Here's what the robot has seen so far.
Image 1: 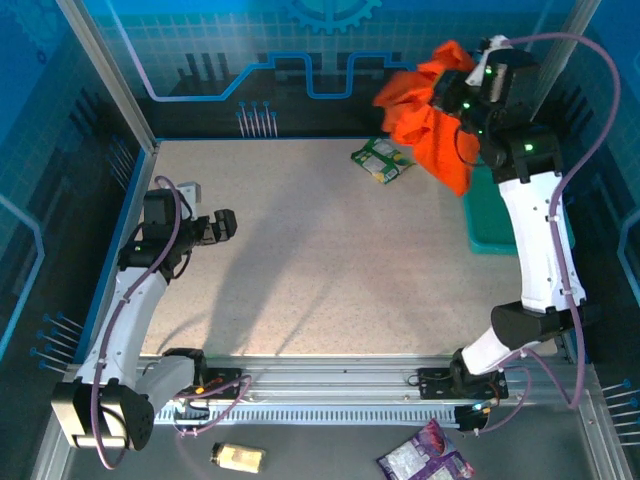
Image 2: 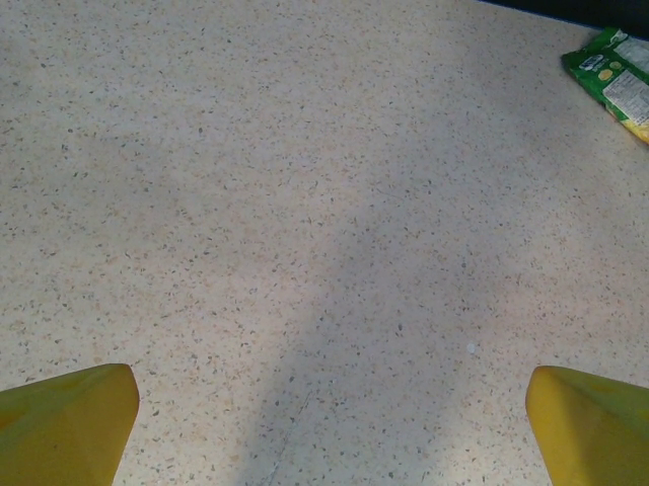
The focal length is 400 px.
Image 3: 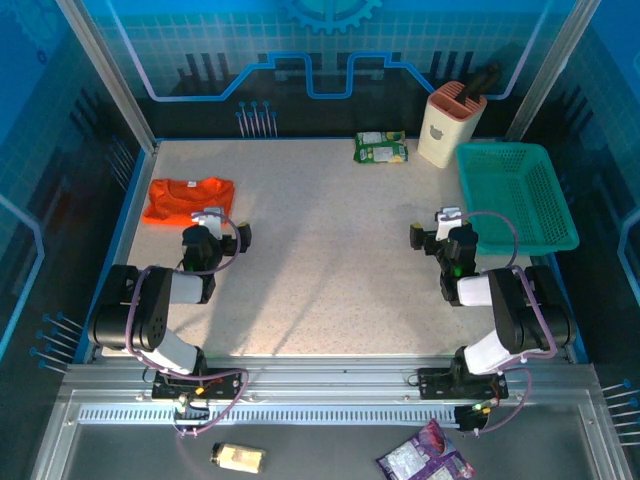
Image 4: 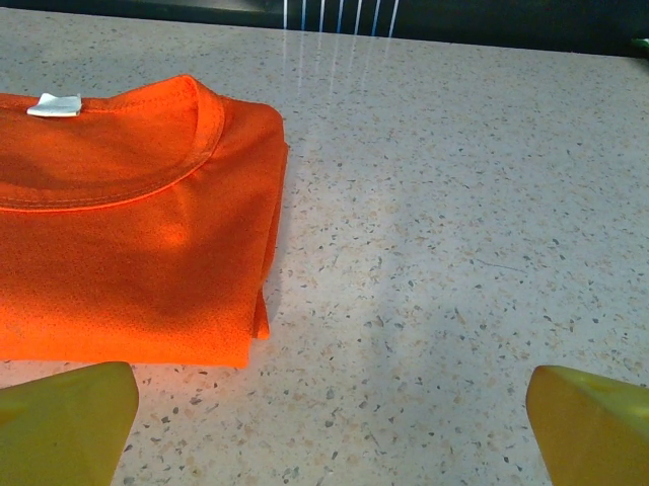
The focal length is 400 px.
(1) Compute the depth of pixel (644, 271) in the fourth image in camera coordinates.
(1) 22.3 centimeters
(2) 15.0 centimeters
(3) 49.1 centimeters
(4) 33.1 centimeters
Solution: (1) 22.3 centimeters
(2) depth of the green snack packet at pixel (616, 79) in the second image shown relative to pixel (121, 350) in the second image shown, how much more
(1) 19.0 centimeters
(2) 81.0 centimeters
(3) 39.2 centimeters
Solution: (1) 19.0 centimeters
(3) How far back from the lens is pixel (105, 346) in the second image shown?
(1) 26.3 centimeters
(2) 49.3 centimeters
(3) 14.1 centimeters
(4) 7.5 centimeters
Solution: (1) 26.3 centimeters
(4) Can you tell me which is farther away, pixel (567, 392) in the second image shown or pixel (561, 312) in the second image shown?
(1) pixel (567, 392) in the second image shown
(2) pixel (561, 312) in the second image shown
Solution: (2) pixel (561, 312) in the second image shown
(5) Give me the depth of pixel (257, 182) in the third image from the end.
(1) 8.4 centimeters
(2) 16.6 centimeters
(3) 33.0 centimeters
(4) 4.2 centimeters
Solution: (3) 33.0 centimeters
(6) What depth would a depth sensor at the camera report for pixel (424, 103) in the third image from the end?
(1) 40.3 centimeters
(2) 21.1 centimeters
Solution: (1) 40.3 centimeters
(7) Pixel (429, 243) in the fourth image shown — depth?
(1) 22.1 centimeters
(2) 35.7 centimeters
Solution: (1) 22.1 centimeters
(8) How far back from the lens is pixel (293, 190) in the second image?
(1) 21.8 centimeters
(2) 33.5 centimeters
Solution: (2) 33.5 centimeters
